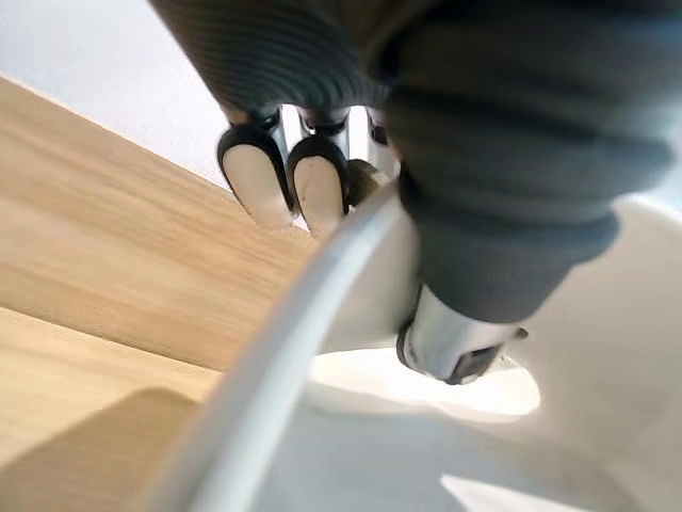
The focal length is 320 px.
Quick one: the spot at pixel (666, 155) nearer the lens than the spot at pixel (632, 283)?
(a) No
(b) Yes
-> (b) Yes
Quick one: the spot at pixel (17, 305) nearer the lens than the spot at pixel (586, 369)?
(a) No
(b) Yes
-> (b) Yes
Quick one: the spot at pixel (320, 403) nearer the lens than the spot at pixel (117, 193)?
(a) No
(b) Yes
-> (a) No
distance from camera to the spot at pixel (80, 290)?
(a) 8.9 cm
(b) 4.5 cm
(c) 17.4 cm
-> (a) 8.9 cm
